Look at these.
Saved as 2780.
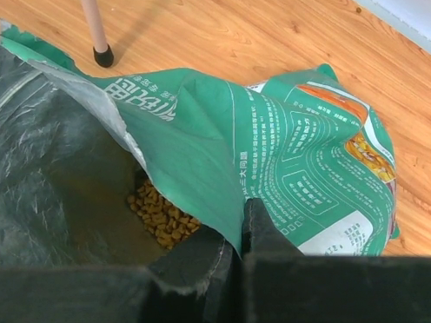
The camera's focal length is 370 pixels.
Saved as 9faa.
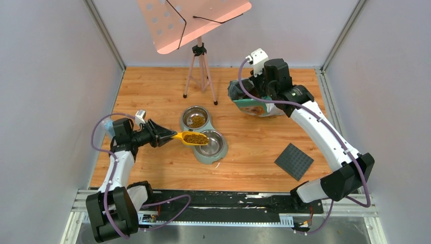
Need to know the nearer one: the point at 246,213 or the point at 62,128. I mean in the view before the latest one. point at 246,213
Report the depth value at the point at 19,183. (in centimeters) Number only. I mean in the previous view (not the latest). 16.6
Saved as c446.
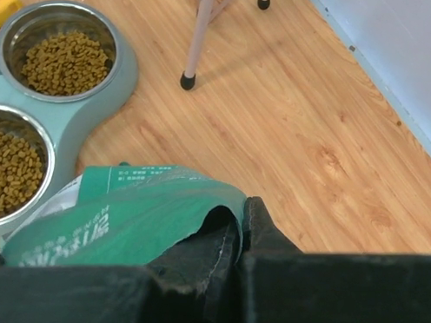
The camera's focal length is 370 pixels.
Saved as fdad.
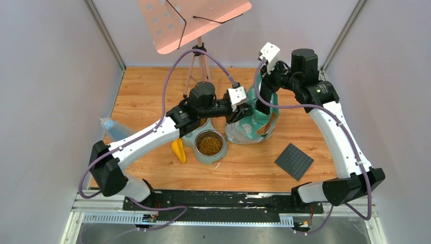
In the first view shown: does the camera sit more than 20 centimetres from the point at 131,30 yep
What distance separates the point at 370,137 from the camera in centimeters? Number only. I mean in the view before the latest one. 55.8
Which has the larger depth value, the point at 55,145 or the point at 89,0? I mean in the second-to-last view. point at 89,0
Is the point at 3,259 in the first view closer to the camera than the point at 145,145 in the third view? yep
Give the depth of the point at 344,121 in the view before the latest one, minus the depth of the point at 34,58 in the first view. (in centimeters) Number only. 41.7
